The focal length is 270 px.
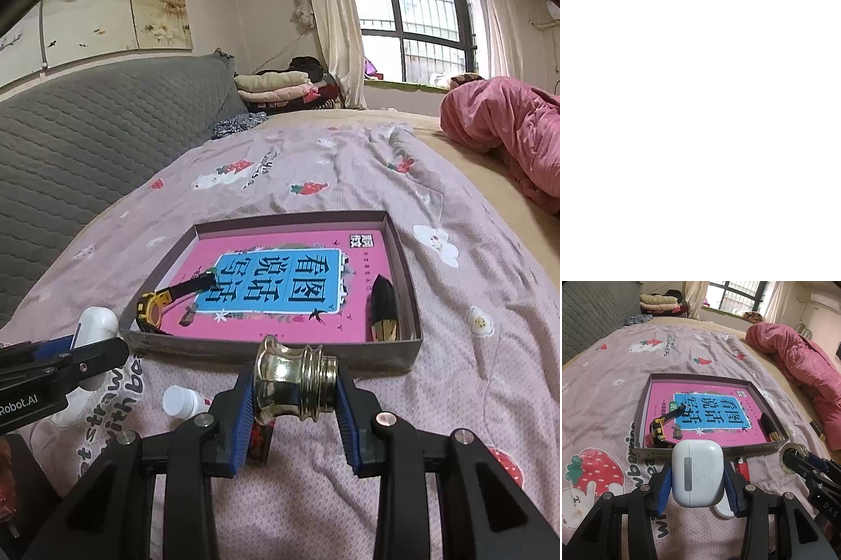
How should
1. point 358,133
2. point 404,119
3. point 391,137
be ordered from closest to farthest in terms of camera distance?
point 391,137 → point 358,133 → point 404,119

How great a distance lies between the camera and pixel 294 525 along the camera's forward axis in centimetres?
12.0

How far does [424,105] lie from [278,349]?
3036 millimetres

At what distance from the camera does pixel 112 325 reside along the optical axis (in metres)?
0.151

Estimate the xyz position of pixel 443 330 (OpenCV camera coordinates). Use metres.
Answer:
(0.159, 0.047, 0.218)

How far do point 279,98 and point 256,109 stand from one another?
0.185 m

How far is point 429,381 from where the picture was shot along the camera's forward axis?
0.176 m

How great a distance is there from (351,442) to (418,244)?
0.972ft

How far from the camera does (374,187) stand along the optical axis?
466 millimetres

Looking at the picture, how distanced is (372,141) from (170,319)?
0.728 meters

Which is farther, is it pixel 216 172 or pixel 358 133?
pixel 358 133

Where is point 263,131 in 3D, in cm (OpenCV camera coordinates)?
(-7.3, -59.2, 93.4)

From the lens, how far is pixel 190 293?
12.18 inches

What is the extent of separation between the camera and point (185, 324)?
280 mm

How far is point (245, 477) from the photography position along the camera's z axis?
0.517 feet

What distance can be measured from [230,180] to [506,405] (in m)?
0.661

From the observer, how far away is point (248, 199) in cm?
50.0

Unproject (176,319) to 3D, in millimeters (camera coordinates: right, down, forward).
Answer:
(-121, 44, 288)

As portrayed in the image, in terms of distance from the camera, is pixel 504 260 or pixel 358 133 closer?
pixel 504 260

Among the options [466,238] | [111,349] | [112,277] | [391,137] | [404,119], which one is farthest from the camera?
[404,119]

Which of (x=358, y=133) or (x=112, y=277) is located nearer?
(x=112, y=277)

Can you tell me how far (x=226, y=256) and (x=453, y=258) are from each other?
0.316m

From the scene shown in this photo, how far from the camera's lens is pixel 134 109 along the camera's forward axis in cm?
75.9
